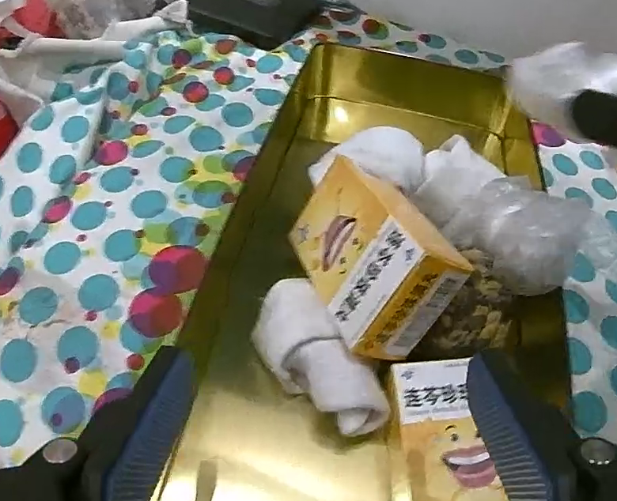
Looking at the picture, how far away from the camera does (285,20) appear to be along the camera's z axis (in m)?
0.425

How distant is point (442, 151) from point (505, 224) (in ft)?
0.225

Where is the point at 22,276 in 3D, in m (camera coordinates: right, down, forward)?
(-0.169, 0.018, 0.252)

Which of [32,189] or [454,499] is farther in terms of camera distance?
[32,189]

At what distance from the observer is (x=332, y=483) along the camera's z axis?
0.194 metres

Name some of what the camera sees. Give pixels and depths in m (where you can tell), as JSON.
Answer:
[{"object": "jar", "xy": [84, 0], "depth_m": 0.377}, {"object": "black box", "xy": [250, 8], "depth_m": 0.426}, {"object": "gold metal tray", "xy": [250, 245]}]

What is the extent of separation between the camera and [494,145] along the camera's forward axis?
1.136ft

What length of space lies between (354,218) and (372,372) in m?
0.065

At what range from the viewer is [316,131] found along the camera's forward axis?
339 millimetres

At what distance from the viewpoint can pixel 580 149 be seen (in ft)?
1.188

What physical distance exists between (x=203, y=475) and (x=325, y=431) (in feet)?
0.190

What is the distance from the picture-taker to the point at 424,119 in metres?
0.357

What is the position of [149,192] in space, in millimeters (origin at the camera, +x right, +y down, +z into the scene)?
(-102, -36, 299)

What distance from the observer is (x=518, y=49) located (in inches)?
17.63

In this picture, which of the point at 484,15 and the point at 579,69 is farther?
the point at 484,15

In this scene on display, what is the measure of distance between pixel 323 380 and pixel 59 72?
0.366m

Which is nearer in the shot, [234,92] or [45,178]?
[45,178]

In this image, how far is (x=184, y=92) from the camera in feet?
1.207
